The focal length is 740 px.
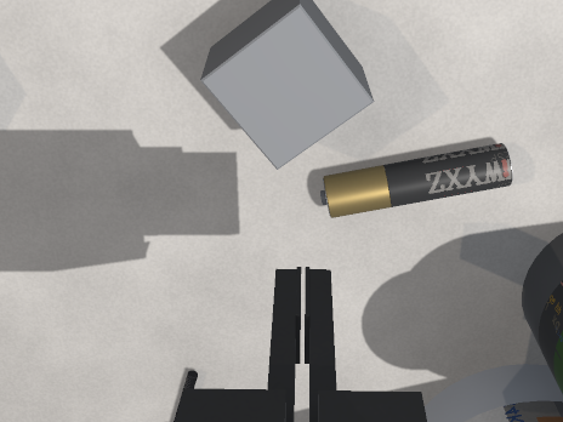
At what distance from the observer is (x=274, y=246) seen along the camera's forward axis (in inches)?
7.63

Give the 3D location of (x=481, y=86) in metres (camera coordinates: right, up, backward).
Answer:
(0.047, 0.029, -0.173)

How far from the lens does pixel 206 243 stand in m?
0.193

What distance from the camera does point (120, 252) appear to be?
0.638 ft

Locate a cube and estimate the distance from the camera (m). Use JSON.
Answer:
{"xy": [286, 77], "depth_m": 0.146}

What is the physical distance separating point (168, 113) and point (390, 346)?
9.0cm

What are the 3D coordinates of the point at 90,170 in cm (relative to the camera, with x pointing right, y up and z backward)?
(-4.7, 1.0, -18.3)

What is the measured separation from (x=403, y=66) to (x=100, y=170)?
0.078 m

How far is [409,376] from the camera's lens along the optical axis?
21.4 cm

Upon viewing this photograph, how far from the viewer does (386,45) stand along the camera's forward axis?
16.9cm

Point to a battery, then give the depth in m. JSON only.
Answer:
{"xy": [418, 180], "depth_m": 0.174}

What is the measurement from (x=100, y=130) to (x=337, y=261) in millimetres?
69

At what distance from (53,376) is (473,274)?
120 mm

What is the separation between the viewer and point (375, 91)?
17.4 centimetres

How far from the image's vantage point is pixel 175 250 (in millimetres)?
194

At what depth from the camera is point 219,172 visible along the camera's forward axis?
0.603 ft
